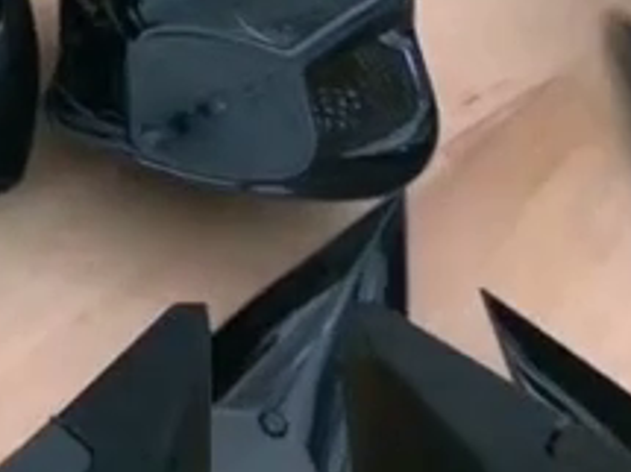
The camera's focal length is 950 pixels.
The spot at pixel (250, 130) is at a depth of 22 cm.
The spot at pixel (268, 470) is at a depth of 17 cm.
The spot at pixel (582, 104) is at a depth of 30 cm.
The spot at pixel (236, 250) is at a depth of 21 cm.
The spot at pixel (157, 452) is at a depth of 7 cm.
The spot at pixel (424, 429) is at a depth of 8 cm.
